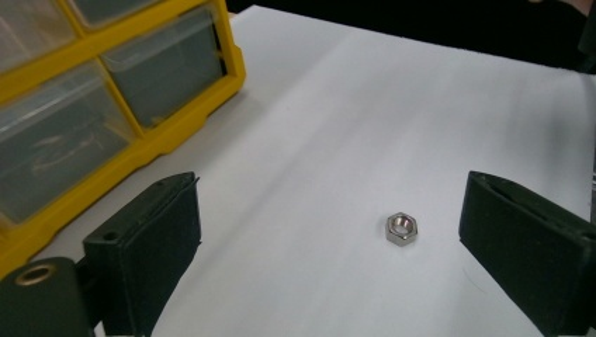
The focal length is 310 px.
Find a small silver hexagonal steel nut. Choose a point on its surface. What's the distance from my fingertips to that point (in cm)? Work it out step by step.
Where the fingertips would meet: at (326, 186), depth ≈ 11.2 cm
Small silver hexagonal steel nut: at (399, 228), depth ≈ 22.5 cm
Forward = object depth - fingertip depth = 22.5 - 11.2 = 11.3 cm
Right of the fingertips ≈ 6.5 cm
Down from the fingertips ≈ 3.8 cm
Distance = √(forward² + right² + down²) = √(11.3² + 6.5² + 3.8²) = 13.6 cm
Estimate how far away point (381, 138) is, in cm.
29.4
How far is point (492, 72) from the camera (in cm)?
35.3
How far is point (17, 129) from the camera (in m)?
0.187
